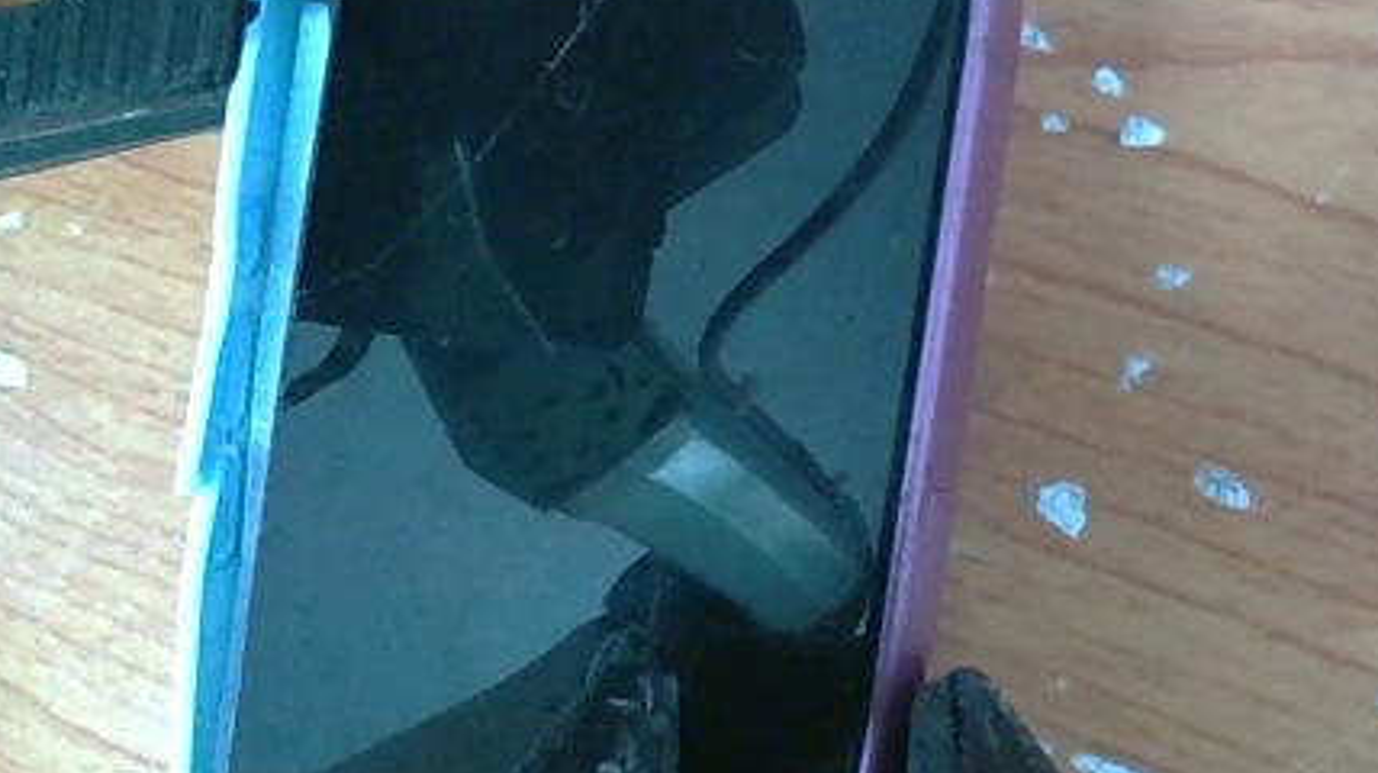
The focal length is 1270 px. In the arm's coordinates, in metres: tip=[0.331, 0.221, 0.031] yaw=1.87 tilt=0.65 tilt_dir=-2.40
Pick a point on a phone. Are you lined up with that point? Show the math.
Phone: at (606, 185)
Going straight down, the gripper lands at: (800, 713)
Error right in the picture ≈ -0.016 m
Error up in the picture ≈ 0.042 m
Picture right, in the arm's axes = (cos(yaw), sin(yaw)) = (cos(1.87), sin(1.87)) = (-0.295, 0.956)
Picture up, in the arm's axes = (-sin(yaw), cos(yaw)) = (-0.956, -0.295)
Move = error right × picture right + error up × picture up = -0.016 × (-0.295, 0.956) + 0.042 × (-0.956, -0.295) = (-0.035, -0.028) m
Target = tip + move = (0.331, 0.221) + (-0.035, -0.028) = (0.296, 0.193) m
Length of the move = √((-0.035)² + (-0.028)²) = 0.045 m
Lined up (within 0.02 m)? 0.045 ≥ 0.02, so no
